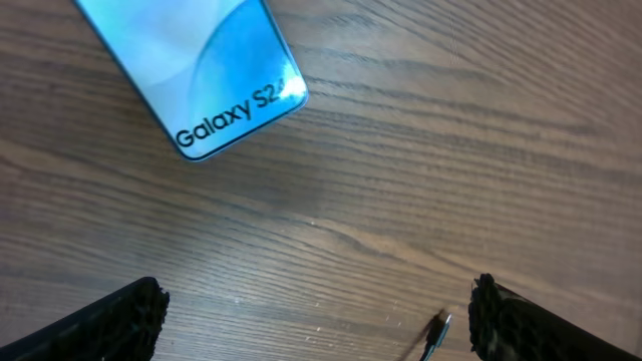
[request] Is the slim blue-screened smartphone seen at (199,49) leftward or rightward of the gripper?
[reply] left
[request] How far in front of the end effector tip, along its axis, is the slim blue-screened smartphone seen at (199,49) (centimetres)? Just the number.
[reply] 9.4
